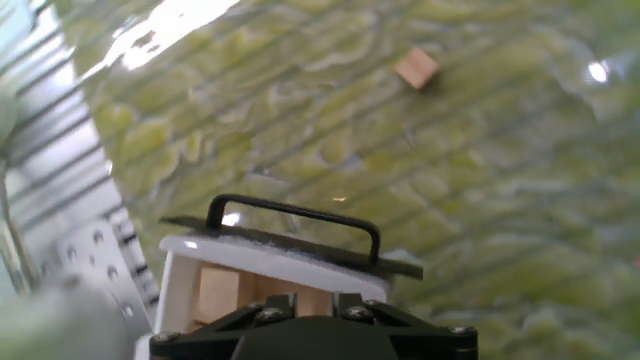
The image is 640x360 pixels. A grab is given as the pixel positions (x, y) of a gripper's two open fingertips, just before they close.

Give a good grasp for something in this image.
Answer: [[399, 55], [437, 89]]

